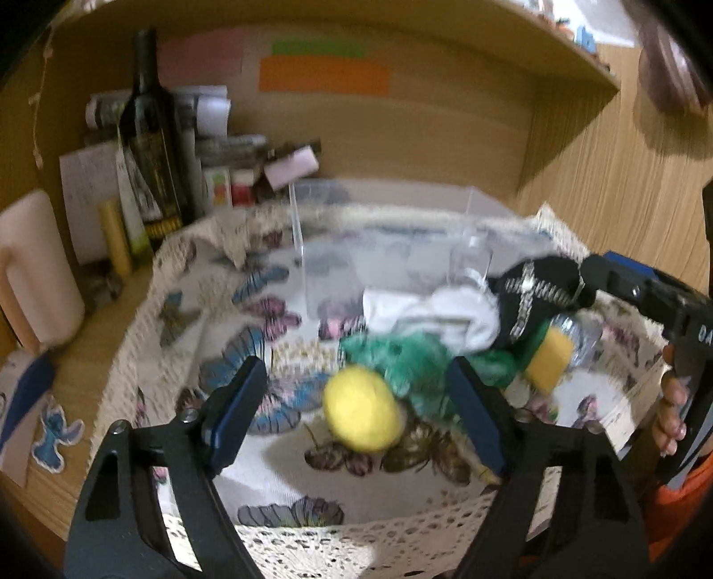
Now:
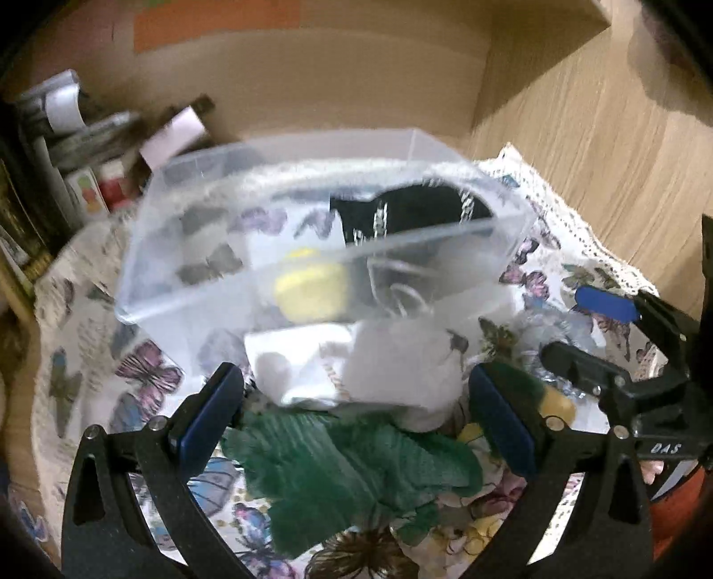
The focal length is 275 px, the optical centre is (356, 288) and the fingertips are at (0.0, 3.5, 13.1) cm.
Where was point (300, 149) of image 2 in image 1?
[384, 195]
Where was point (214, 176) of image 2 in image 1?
[321, 203]
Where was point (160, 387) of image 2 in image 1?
[283, 322]
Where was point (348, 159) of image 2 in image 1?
[419, 208]
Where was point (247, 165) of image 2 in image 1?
[345, 200]
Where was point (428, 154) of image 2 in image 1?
[482, 209]
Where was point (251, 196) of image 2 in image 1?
[348, 223]
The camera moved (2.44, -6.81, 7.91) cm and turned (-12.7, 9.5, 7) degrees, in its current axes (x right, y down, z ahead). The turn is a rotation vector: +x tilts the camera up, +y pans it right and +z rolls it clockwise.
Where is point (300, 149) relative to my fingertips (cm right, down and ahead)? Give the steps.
Match in image 1: (384, 195)
Lens distortion: too large to triangulate
Estimated depth ≈ 21.6 cm
Right of the camera ≈ -4.9 cm
Down from the camera ≈ -12.2 cm
Offset = (right, down, depth) − fingertips = (-4.9, -12.2, 21.6) − (0.0, 3.5, 13.1) = (-4.9, -15.7, 8.5) cm
If I closed now, would that point be between the fingertips? no
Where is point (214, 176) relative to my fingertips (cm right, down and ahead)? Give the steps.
Match in image 1: (321, 203)
Lens distortion: too large to triangulate
Estimated depth ≈ 19.4 cm
Right of the camera ≈ -11.9 cm
Down from the camera ≈ -9.3 cm
Offset = (right, down, depth) − fingertips = (-11.9, -9.3, 19.4) − (0.0, 3.5, 13.1) = (-11.9, -12.8, 6.3) cm
If I closed now, would that point be between the fingertips? no
